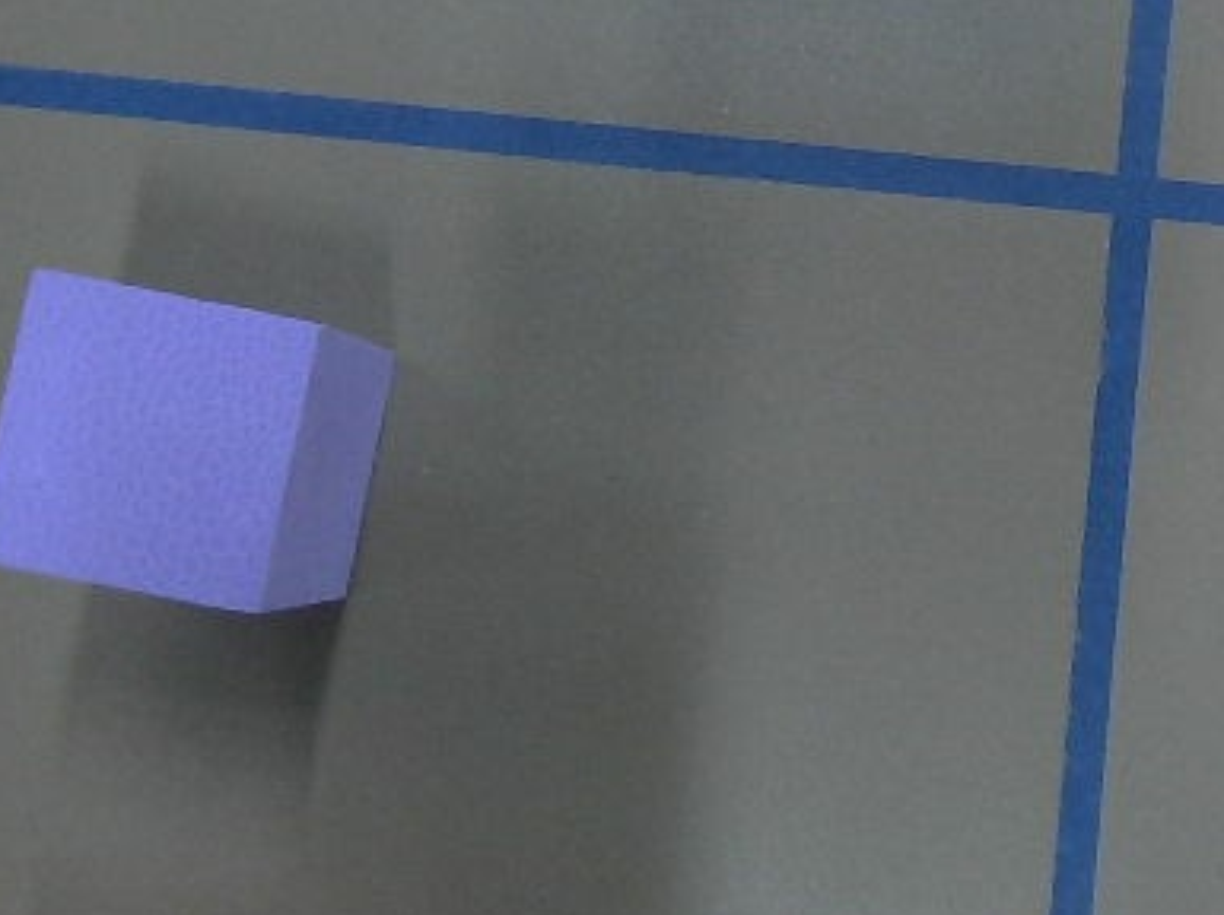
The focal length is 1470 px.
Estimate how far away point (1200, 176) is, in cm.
36.1
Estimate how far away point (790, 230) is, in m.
0.36
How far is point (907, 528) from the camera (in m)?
0.35
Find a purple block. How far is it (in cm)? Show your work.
Pixel: (182, 455)
Edge pixels: (0, 412), (368, 487)
Size in pixels = √((368 - 0)² + (487 - 412)²) = 376 px
Real size ≈ 7.9 cm
Distance from the camera = focal length · real size / size in pixels = 1470 · 7.9 / 376 = 30.9 cm
